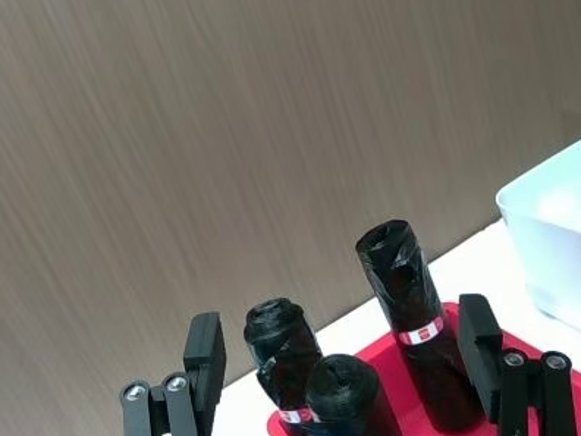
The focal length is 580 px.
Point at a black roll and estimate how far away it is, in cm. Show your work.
Position in the image: (391, 251)
Endpoints: (377, 226), (465, 427)
Apparent size = sqrt((465 - 377)**2 + (427 - 226)**2) = 219 px
Physical size ~ 16.0 cm
Depth = focal length * physical size / apparent size = 580 * 16.0 / 219 = 42.4 cm
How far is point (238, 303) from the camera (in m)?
0.568
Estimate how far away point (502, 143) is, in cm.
69.3
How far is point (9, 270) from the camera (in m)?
0.476
